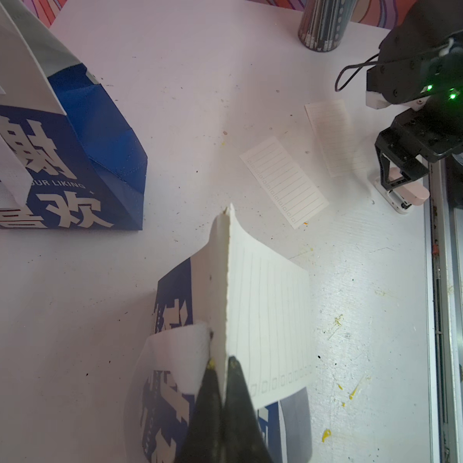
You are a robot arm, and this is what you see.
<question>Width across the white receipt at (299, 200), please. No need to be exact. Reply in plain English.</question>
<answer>66 mm</answer>
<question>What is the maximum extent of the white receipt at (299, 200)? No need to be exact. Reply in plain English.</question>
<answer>It's about 136 mm long.</answer>
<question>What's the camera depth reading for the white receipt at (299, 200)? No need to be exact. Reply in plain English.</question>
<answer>390 mm, roughly.</answer>
